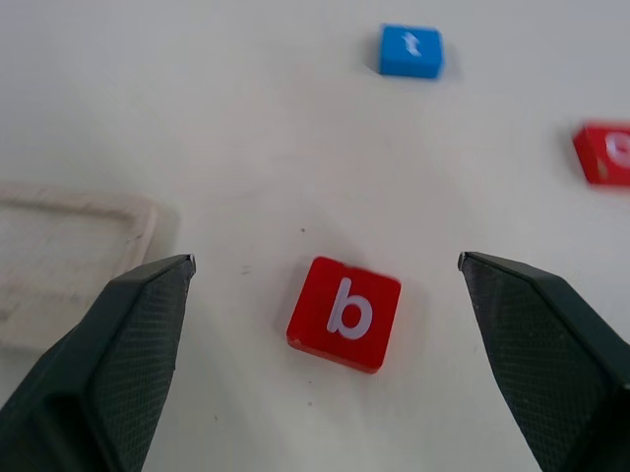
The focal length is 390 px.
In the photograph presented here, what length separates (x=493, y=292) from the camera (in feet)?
0.29

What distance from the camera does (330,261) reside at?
141 mm

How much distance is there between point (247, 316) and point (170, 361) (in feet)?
0.18

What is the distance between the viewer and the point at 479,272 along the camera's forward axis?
0.309 ft

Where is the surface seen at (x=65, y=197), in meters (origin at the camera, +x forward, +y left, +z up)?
(0.156, 0.099, 0.016)

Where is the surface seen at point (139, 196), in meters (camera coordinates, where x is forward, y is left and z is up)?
(0.160, 0.070, 0.016)

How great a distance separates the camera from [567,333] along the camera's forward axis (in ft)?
0.21

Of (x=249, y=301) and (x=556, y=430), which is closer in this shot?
(x=556, y=430)

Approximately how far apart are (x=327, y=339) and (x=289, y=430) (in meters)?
0.03

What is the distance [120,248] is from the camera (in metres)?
0.15

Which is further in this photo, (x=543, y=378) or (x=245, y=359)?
(x=245, y=359)

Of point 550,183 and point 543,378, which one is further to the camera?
point 550,183

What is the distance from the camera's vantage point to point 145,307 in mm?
73

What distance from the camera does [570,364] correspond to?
0.06 meters

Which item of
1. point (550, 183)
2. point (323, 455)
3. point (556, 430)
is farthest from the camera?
point (550, 183)

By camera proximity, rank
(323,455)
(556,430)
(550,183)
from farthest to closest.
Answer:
(550,183) → (323,455) → (556,430)

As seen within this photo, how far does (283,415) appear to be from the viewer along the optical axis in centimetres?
12.5

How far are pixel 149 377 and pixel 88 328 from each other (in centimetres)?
1.7

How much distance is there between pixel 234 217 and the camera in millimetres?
160

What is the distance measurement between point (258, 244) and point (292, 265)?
0.02 metres

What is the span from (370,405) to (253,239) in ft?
0.24

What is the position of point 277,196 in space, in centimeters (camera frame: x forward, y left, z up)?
(16.6, 1.4, 1.7)
